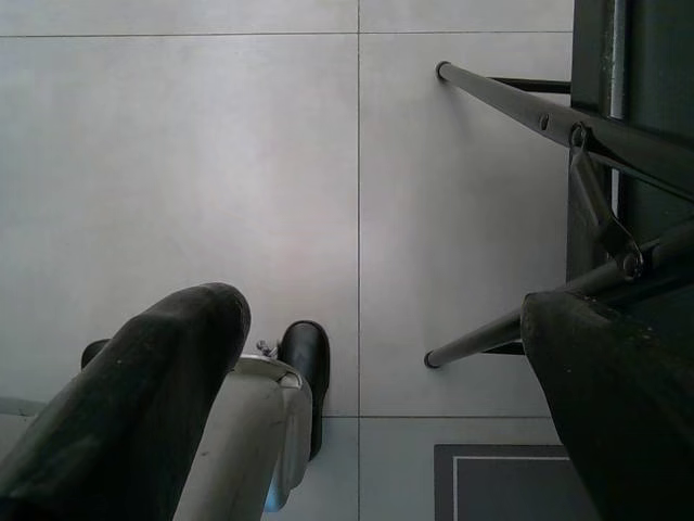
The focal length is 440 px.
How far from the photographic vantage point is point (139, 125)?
0.665 m

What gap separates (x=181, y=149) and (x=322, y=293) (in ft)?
0.998

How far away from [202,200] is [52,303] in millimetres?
271

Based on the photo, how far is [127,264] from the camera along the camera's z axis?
0.654m

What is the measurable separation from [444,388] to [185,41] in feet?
2.148

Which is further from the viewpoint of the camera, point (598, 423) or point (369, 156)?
point (369, 156)

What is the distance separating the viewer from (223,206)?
0.658m

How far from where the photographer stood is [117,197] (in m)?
0.660

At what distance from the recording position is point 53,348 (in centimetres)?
65.0

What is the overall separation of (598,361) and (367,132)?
626 mm

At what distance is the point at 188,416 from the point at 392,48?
0.694 m

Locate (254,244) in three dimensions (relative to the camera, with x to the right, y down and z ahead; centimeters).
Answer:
(-13.9, -1.6, 65.6)

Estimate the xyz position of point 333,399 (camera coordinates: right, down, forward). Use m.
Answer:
(-0.021, 0.216, 0.655)

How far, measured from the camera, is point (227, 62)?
2.195 ft

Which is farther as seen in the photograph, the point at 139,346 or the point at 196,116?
the point at 196,116

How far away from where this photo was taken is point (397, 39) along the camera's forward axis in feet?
2.200

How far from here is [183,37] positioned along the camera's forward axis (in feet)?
2.203

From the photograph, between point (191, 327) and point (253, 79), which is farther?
point (253, 79)

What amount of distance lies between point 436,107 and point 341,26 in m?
0.193

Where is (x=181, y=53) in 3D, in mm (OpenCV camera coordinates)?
(-254, -308, 670)

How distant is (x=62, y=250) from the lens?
0.658 metres
